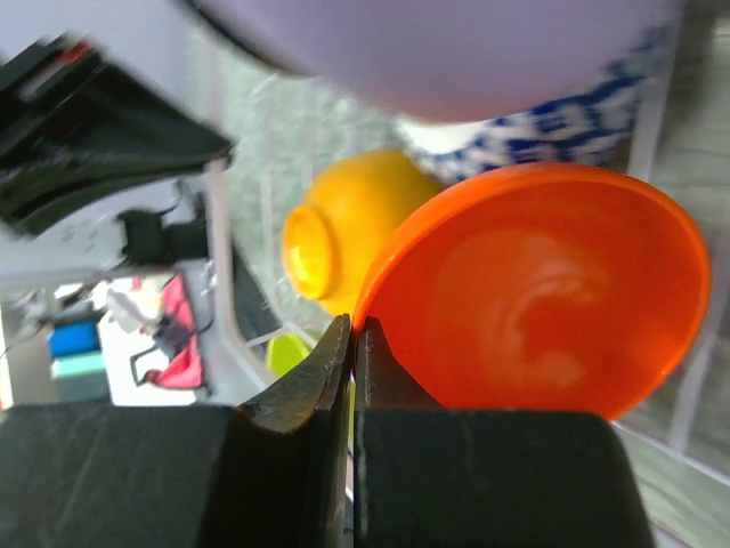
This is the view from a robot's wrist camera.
**Question:** Work out how much farther the red-orange bowl at [536, 287] lies from the camera than the spot at pixel [323, 341] does. In mm, please.
**Answer:** 46

**Question:** what is distance of the spot at pixel [124, 313] to the camera
In mm, please.
**Answer:** 1128

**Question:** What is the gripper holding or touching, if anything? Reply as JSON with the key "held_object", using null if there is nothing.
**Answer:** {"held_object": "orange bowl"}

**Question:** What's the depth of the spot at pixel [144, 83] in this frame in mm?
**Answer:** 257

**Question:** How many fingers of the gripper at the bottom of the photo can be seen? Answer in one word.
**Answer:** Two

**Question:** Along the viewing direction, how far away is the spot at pixel [275, 347] in mm?
**Answer:** 387

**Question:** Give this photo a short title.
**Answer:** Robot gripper at a dish rack

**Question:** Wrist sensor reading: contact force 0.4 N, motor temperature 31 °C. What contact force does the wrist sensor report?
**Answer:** The wrist sensor reports a contact force of 0.4 N.

